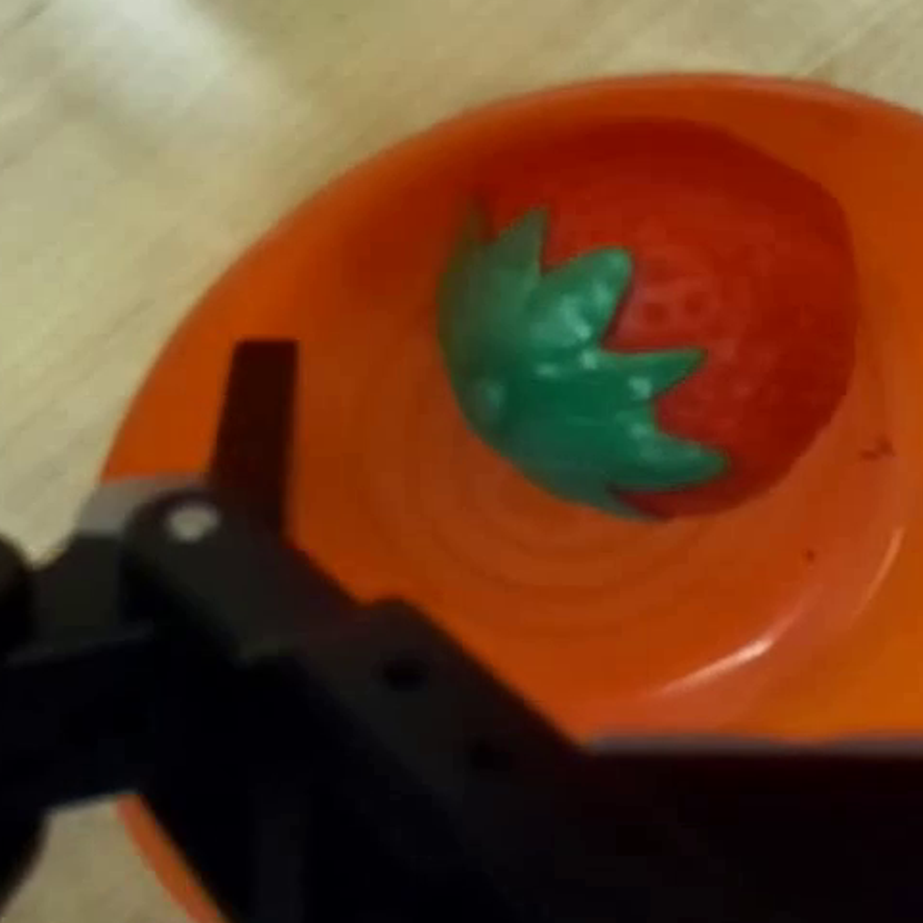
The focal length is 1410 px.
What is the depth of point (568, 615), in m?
0.20
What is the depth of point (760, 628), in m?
0.20
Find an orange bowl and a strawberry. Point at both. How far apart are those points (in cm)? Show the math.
Orange bowl: pixel (783, 618), depth ≈ 19.4 cm
Strawberry: pixel (647, 292), depth ≈ 15.6 cm
Difference across the image ≈ 5.3 cm
Depth difference = 19.4 − 15.6 = 3.8 cm
Straight-line distance = √(difference across the image² + depth difference²) = √(5.3² + 3.8²) = 6.5 cm
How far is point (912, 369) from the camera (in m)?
0.18
